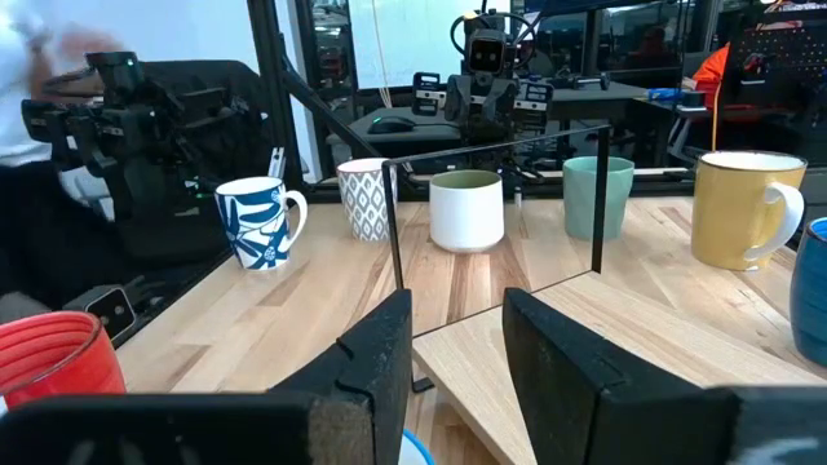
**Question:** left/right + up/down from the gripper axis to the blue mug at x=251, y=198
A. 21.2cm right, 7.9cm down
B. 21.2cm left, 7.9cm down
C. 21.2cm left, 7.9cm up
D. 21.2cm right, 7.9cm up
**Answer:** B

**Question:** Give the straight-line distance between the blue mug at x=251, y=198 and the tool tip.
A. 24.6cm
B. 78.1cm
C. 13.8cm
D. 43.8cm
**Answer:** D

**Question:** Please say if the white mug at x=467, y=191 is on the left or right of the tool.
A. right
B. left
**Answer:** A

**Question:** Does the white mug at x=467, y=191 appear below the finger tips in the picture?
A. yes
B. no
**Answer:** B

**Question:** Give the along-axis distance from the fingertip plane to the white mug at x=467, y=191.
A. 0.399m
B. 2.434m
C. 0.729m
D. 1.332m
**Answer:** A

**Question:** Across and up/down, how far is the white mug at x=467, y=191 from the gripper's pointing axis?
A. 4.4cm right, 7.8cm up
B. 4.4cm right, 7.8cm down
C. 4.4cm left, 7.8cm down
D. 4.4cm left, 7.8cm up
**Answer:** B

